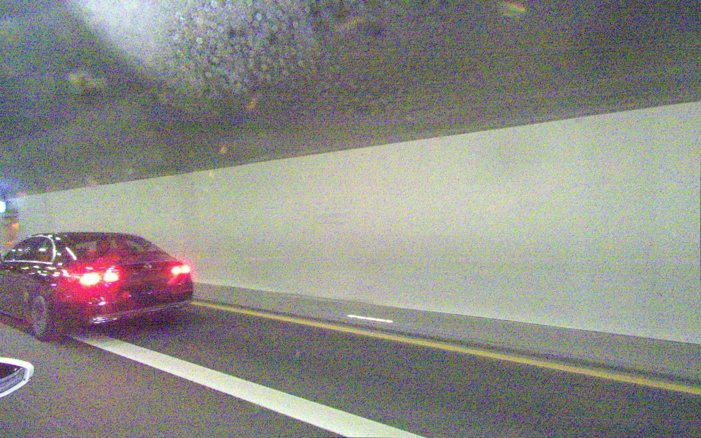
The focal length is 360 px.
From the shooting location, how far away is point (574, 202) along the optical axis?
214 inches

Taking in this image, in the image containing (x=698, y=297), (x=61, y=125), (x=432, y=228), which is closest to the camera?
(x=698, y=297)

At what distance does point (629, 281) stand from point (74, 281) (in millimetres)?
7356

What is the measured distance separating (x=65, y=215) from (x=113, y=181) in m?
4.85

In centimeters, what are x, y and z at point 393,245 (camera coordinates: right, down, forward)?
(82, 37, 701)

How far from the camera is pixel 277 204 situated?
8.64 metres

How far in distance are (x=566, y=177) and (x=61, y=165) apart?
656 inches

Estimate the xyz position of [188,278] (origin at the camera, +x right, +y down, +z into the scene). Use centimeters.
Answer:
(-225, 71, 497)

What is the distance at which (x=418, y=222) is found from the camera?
6.74 m

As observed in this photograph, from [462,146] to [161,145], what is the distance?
843 centimetres

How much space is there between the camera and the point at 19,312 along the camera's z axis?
5460 millimetres

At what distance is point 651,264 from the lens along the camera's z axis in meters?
4.94

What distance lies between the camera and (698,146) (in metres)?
4.62

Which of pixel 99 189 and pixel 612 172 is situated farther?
pixel 99 189

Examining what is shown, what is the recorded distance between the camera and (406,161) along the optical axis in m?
6.70

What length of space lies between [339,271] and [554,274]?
394cm

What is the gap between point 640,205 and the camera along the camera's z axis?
5.02m

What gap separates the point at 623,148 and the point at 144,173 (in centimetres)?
1204

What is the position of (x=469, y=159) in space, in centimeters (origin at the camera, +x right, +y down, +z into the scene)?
(203, -108, 612)

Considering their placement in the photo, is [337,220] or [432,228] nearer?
[432,228]

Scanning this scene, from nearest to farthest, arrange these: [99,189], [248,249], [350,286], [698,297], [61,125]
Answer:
[698,297] → [350,286] → [248,249] → [61,125] → [99,189]

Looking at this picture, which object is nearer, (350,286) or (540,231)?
(540,231)

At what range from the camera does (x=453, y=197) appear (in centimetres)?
638
